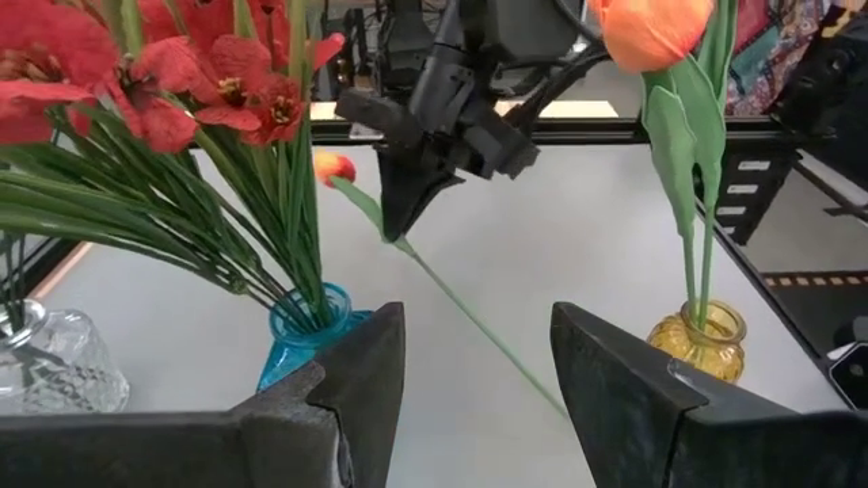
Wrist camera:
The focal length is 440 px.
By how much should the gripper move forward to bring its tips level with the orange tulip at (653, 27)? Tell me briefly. About 5.8cm, forward only.
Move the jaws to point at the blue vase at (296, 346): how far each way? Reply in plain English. Needs 8.8cm to the left and 7.7cm down to point at the blue vase at (296, 346).
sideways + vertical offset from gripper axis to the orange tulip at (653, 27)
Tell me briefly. Go 5.8cm to the right and 7.4cm up.
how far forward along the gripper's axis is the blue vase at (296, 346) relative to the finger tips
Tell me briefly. Looks like 11.0cm.
